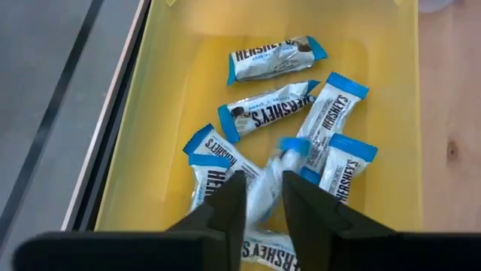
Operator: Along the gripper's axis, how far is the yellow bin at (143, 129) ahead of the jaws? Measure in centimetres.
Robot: 8.6 cm.
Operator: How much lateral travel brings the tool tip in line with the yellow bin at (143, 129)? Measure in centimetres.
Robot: Left 8.9 cm.
